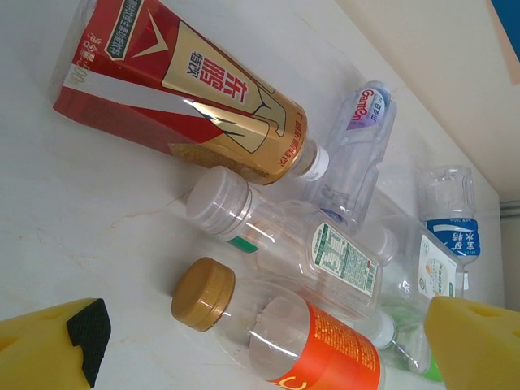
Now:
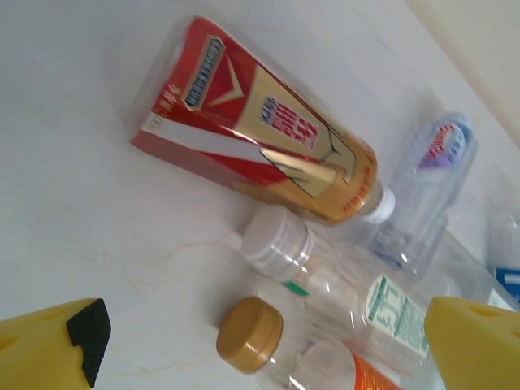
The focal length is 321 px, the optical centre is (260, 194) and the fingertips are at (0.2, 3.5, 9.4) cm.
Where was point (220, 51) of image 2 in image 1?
[138, 3]
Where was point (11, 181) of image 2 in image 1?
out of view
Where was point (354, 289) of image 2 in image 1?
[299, 238]
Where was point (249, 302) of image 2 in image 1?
[201, 263]
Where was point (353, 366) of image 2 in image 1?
[307, 312]
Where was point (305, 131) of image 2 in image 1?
[233, 85]
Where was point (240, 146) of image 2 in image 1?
[169, 99]
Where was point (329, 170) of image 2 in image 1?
[261, 123]
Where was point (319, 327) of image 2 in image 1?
[271, 280]
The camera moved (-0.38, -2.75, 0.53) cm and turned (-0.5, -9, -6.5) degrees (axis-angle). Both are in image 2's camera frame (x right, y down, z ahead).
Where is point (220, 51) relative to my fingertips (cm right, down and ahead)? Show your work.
Same point in image 1: (138, 3)
Lens distortion: small
Corrected for the turn = (138, 3) rotated by (0.5, 9, 6.5) degrees = (214, -2)
Disparity in y = -2 − 51 = -53 px
Pixels from centre = -2 − 194 = -196 px
Depth = (focal length × move down − pixels from centre × move ahead) / disparity = (321 × (-2.75) − (-196) × 0.53) / (-53) = (-882.75 − (-103.88)) / (-53) = -778.87 / (-53) = 14.7 cm
Right of the camera = (x − centre x) × depth / focal length = (220 − 260) × 14.7 / 321 = -1.8 cm
Down from the camera = (y − centre y) × depth / focal length = (51 − 194) × 14.7 / 321 = -6.5 cm
Offset = (right, down, depth) − fingertips = (-1.8, -6.5, 14.7) − (0.2, 3.5, 9.4) = (-2.0, -10.0, 5.3) cm
Would closing now pinch that exact spot? no
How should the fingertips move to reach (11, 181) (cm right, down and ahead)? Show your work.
Same point in image 1: out of view, so can't triangulate
Depth by eye ≈ 15.3 cm
Right of the camera = (x − centre x) × depth / focal length = (11 − 260) × 15.3 / 321 = -11.9 cm
Down from the camera = (y − centre y) × depth / focal length = (181 − 194) × 15.3 / 321 = -0.6 cm
Offset = (right, down, depth) − fingertips = (-11.9, -0.6, 15.3) − (0.2, 3.5, 9.4) = (-12.1, -4.1, 5.9) cm
Would closing now pinch that exact spot? no
